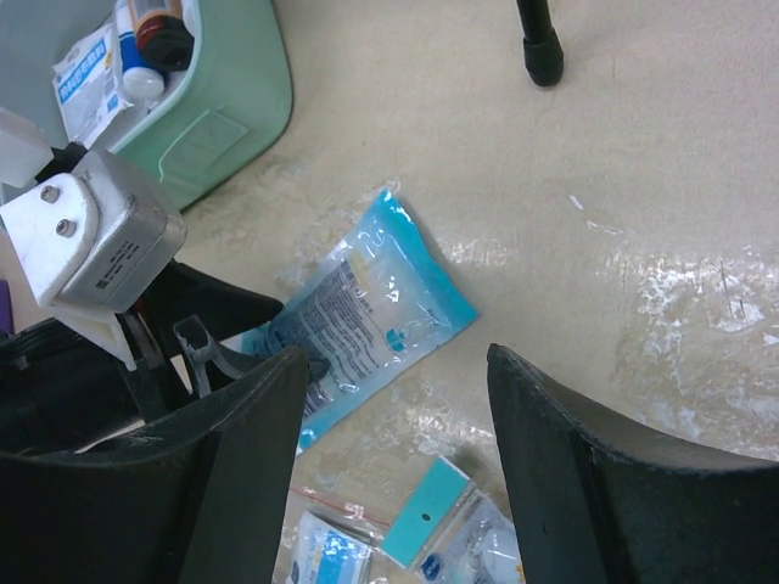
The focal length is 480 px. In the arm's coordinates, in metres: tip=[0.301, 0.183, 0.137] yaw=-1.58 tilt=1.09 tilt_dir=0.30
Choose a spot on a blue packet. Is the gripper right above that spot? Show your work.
Blue packet: pixel (377, 304)
Going straight down, the gripper lands at: (512, 359)
Gap right in the picture: about -0.082 m
Gap up in the picture: about 0.033 m
Picture right, in the arm's axes = (cos(yaw), sin(yaw)) = (cos(-1.58), sin(-1.58)) = (-0.009, -1.000)
Picture up, in the arm's axes = (-sin(yaw), cos(yaw)) = (1.000, -0.009)
Move = gap right * picture right + gap up * picture up = -0.082 * (-0.009, -1.000) + 0.033 * (1.000, -0.009) = (0.034, 0.082) m
Target = tip + move = (0.301, 0.183) + (0.034, 0.082) = (0.335, 0.265) m
Distance to move = sqrt(0.034^2 + 0.082^2) = 0.089 m
Lined up (within 0.02 m)? 0.089 >= 0.02, so no
